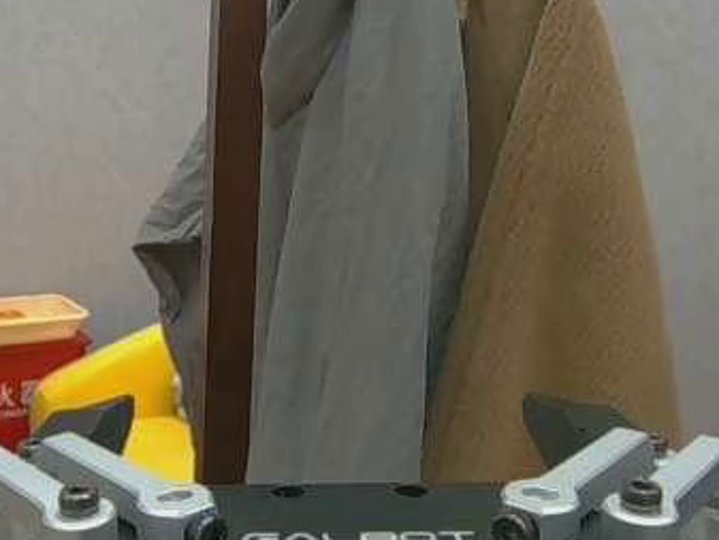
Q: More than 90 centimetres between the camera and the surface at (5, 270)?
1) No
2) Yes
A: 2
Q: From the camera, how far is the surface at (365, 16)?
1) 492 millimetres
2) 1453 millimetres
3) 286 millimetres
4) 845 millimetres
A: 1
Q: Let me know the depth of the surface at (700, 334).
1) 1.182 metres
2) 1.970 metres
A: 2
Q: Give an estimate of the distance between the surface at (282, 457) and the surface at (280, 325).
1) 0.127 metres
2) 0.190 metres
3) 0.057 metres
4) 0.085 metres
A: 4
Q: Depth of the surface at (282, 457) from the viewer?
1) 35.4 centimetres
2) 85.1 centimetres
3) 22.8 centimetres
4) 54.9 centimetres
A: 4
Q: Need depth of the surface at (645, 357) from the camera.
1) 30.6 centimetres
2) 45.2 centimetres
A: 2
